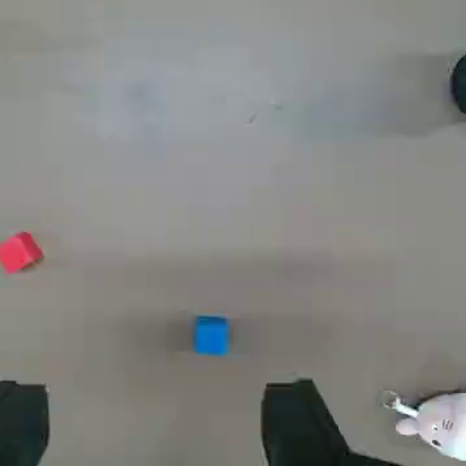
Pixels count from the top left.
Operator: Camera distance of the blue block at (211,335), in centimeters? Tell me briefly.
Robot: I'd estimate 58.0 cm.
Operator: The red block at (17,253) and the blue block at (211,335): distance, in centimeters? Tell me briefly.
Robot: Looks like 24.0 cm.
Operator: Estimate the distance from the camera to the red block at (17,253). (Unit: centimeters) Tell me briefly.
Robot: 57.1 cm.
Operator: How far should the jaws open to grab the red block at (17,253), in centimeters? Tell me briefly.
Robot: It measures about 4.6 cm.
